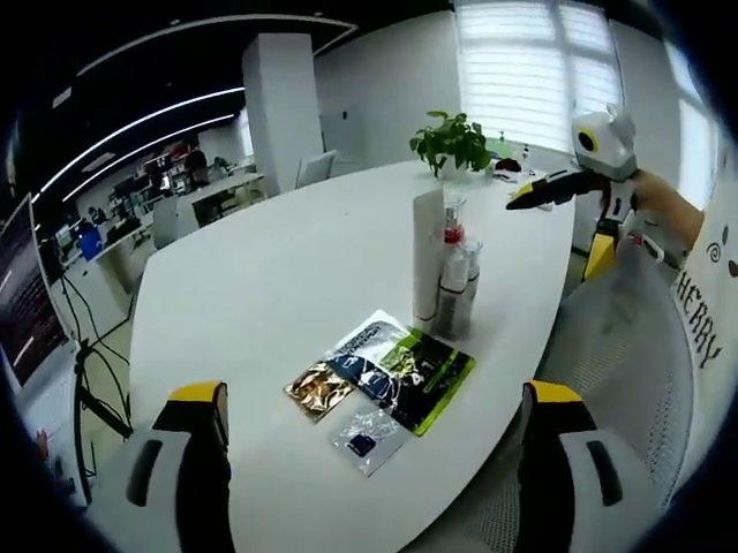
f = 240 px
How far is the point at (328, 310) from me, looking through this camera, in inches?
Its depth is about 14.7 in.
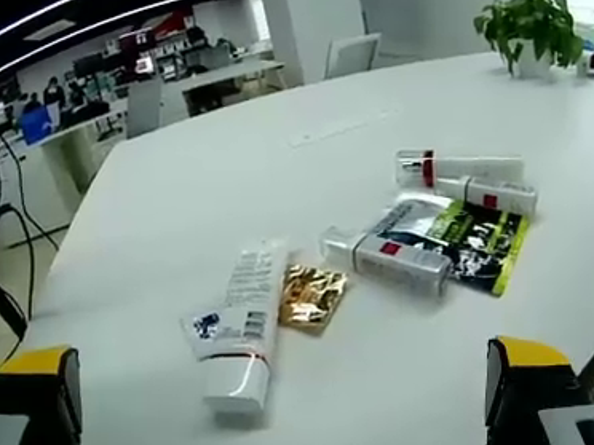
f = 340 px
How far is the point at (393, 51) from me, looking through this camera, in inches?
Its depth is about 128.0 in.
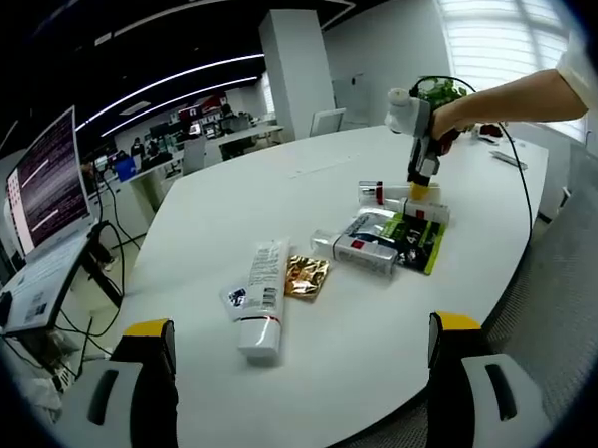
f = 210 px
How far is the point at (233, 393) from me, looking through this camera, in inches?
Its depth is about 5.8 in.
